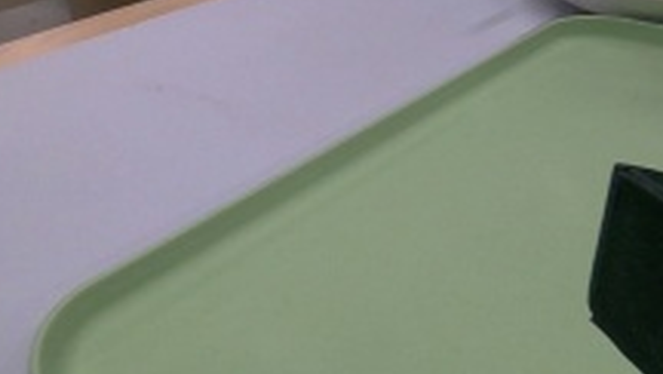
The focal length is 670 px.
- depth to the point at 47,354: 185 mm
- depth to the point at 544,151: 303 mm
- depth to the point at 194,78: 368 mm
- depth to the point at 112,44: 409 mm
